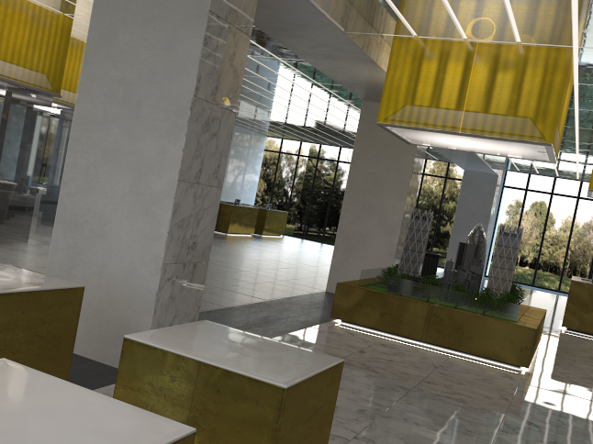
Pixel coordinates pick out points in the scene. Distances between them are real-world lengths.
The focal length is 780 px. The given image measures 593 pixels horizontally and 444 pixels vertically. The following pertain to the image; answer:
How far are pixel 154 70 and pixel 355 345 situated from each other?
24.2ft

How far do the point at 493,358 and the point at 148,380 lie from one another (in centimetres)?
1143

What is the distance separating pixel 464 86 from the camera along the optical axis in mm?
16059

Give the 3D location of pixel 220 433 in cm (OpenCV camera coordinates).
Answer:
(-54, 148, 558)

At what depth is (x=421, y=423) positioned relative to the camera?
10238mm

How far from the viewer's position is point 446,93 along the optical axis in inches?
636

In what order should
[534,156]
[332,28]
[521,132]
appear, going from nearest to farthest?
1. [332,28]
2. [521,132]
3. [534,156]

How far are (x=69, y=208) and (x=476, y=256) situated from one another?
12792 millimetres

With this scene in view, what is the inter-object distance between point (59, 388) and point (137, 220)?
5.25 metres

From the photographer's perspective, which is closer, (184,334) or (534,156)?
(184,334)

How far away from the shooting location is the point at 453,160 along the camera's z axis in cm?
3852

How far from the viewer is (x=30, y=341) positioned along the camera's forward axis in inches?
273

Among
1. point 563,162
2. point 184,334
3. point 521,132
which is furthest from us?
point 563,162

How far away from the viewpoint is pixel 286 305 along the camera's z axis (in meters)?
18.1

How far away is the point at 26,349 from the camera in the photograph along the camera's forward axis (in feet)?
22.6

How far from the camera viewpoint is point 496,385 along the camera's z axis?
1398cm

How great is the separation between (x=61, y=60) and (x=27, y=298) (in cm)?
1363

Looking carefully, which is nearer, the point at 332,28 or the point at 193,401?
the point at 193,401

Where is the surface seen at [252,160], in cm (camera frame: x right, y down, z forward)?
(-267, -373, 4891)

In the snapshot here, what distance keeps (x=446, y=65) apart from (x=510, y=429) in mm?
7608

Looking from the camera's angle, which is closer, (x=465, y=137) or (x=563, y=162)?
(x=465, y=137)

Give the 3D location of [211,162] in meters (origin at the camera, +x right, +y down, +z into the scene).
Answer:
(-1.05, -0.74, 9.92)

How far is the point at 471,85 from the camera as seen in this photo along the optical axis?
16.0 m
